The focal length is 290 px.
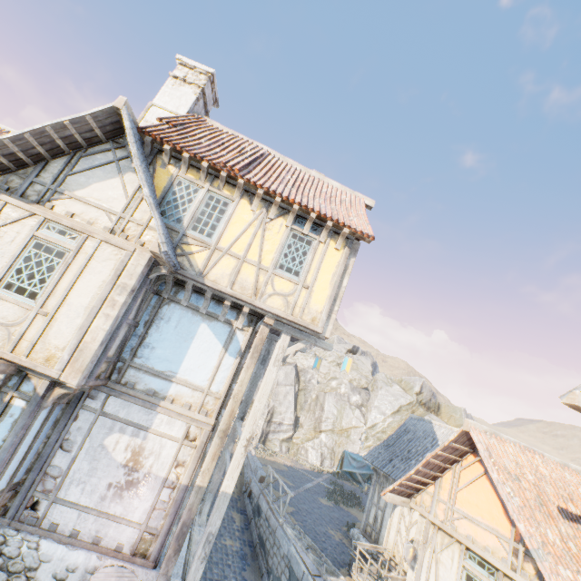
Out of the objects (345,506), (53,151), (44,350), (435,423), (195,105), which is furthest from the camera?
(345,506)

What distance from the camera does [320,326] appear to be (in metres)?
7.57

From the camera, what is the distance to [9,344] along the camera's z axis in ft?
18.7

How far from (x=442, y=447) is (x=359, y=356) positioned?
4148 centimetres

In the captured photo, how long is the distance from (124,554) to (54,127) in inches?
369

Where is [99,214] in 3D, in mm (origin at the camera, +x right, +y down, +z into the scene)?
(-4502, -1786, 6844)

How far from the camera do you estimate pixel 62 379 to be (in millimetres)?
5676

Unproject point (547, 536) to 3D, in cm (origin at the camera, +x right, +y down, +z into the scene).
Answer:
(576, 551, 650)

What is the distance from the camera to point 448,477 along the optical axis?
8.95 meters

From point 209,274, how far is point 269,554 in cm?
1256

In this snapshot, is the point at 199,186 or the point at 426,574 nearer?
the point at 199,186

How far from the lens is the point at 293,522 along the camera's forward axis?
13.2 meters

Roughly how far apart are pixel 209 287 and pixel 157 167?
11.5ft

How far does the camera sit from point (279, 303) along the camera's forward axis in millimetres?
7516

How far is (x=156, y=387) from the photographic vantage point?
7.00 m

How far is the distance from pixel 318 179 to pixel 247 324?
6301 mm

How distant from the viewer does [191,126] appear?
30.2ft

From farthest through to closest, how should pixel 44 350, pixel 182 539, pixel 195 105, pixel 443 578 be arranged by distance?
1. pixel 195 105
2. pixel 443 578
3. pixel 182 539
4. pixel 44 350

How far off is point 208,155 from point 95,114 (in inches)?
102

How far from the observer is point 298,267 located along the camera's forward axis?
7855 millimetres

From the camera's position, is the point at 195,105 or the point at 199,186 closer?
the point at 199,186

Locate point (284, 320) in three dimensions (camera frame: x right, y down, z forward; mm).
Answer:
(-154, 791, 7559)

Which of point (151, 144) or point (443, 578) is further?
point (443, 578)
